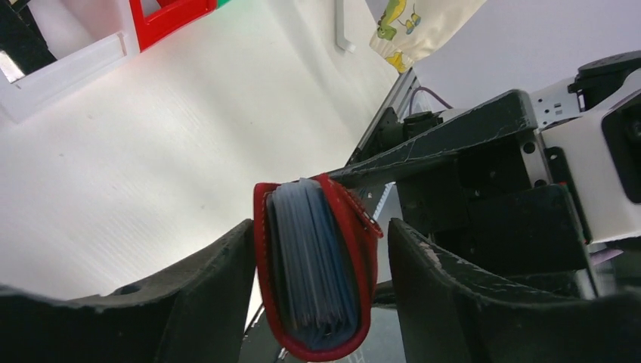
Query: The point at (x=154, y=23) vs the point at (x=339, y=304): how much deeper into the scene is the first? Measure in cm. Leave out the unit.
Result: 19
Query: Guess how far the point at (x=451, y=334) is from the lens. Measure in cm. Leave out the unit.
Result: 7
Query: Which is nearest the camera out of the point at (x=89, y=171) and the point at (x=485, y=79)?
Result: point at (x=89, y=171)
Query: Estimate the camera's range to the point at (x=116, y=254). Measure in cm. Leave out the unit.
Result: 30
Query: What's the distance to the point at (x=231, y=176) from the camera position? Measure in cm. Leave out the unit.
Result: 41
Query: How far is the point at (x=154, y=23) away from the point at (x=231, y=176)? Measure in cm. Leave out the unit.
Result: 18
